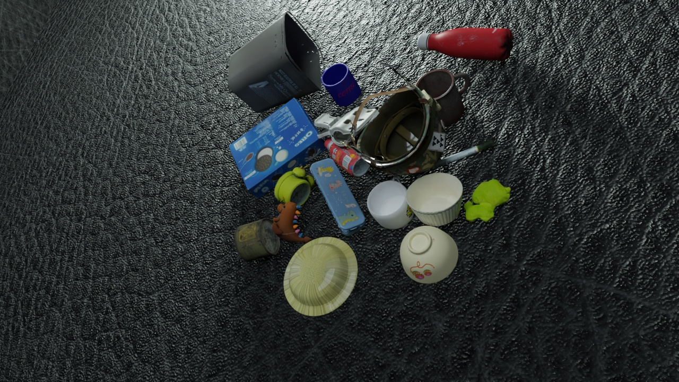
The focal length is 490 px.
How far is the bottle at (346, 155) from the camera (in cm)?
119.6
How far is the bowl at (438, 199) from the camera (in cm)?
100.4
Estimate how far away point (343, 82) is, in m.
1.282
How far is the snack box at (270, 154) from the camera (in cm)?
132.5
